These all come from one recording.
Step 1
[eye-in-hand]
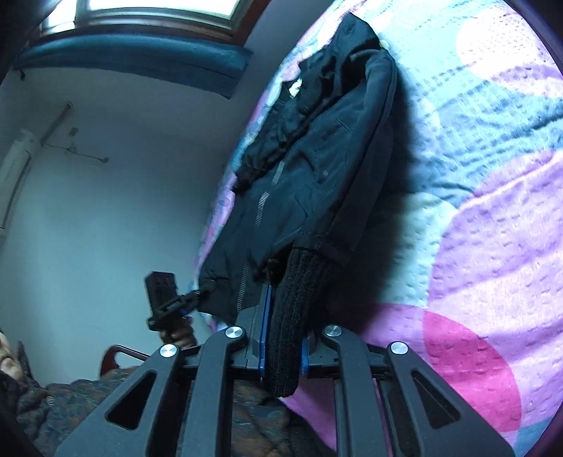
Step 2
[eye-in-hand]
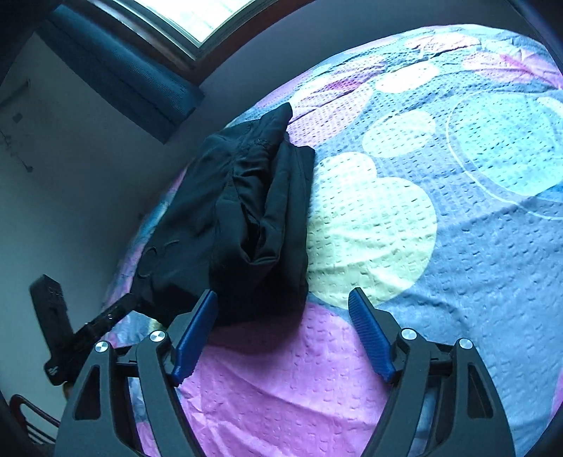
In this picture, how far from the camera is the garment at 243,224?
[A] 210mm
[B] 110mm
B
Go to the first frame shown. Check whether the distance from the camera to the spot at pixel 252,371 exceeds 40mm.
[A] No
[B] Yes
B
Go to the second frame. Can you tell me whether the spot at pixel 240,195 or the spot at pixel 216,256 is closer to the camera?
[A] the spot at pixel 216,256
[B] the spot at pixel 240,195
A
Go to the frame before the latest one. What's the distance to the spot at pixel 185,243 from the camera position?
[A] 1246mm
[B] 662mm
A
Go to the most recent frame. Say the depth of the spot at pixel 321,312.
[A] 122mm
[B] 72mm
A
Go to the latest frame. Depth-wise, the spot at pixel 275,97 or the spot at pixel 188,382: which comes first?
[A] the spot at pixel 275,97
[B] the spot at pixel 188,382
B
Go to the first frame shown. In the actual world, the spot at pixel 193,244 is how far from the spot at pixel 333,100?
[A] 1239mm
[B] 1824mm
A
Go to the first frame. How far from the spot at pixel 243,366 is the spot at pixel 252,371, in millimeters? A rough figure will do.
4mm
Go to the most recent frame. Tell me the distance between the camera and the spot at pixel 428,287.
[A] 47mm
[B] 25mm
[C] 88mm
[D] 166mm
C
